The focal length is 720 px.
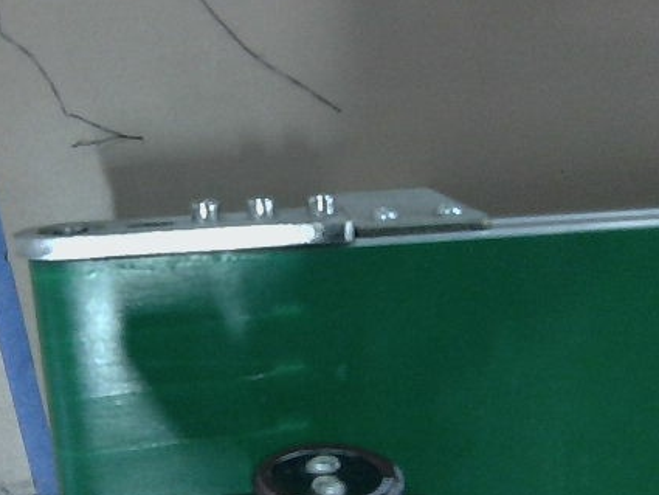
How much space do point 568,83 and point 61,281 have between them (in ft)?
0.56

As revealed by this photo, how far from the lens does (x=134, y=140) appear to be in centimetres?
23.2

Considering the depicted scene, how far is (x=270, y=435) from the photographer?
0.18m

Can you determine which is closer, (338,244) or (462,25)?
(338,244)

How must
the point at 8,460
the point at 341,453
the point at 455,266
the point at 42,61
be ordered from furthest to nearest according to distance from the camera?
the point at 8,460, the point at 42,61, the point at 455,266, the point at 341,453

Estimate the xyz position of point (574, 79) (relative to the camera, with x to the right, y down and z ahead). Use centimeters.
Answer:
(7.9, -5.4, 24.2)

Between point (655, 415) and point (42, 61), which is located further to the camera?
point (42, 61)

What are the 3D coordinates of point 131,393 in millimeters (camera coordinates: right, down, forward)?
(-49, 36, 174)

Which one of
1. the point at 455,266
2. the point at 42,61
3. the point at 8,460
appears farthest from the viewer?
the point at 8,460

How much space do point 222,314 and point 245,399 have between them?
0.90 inches

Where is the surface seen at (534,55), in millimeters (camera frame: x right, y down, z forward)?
(65, -62, 240)

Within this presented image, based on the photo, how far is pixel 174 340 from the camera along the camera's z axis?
172 mm

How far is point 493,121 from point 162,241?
126 mm

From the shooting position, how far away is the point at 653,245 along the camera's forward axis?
176mm

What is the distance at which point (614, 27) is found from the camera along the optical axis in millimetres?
240

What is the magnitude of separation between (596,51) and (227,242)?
0.14 metres

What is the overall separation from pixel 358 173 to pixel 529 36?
6.9 cm

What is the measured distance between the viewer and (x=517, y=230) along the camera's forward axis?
174mm

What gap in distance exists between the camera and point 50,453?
24.7 cm

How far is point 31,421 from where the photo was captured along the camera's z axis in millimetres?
244

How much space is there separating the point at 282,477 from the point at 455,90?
146mm

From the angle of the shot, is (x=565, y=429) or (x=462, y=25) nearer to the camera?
(x=565, y=429)

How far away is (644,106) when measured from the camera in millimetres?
245
